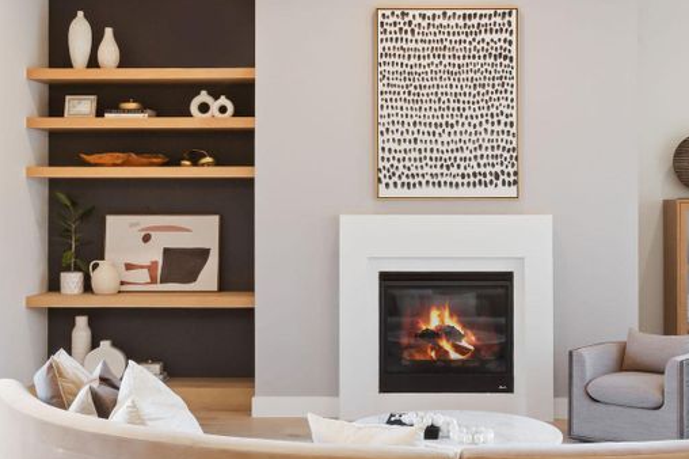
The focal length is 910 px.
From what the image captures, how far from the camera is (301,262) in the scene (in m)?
5.72

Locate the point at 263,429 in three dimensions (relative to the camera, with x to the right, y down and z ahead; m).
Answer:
(-0.46, 1.17, 5.43)

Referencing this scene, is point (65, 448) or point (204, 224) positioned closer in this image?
point (65, 448)

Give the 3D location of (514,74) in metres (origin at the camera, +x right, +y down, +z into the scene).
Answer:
(1.04, -0.95, 5.50)

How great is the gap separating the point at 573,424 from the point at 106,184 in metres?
3.56

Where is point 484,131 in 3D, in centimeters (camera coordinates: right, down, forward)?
(86, -60, 553)

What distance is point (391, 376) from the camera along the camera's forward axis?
5.60 meters

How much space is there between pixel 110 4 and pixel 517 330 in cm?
357

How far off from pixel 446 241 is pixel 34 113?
115 inches

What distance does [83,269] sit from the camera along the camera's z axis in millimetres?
6488

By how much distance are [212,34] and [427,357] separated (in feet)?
8.84

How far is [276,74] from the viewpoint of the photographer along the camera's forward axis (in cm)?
569

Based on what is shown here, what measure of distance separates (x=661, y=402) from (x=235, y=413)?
2687mm

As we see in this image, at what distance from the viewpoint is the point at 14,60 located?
5.99 meters

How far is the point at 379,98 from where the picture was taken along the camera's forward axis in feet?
18.4

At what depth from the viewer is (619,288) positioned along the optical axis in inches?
217

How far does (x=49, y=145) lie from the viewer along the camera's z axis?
6.58 m

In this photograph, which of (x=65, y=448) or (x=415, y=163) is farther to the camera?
(x=415, y=163)

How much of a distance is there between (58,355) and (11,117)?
2.78m

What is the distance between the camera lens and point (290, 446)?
2693mm
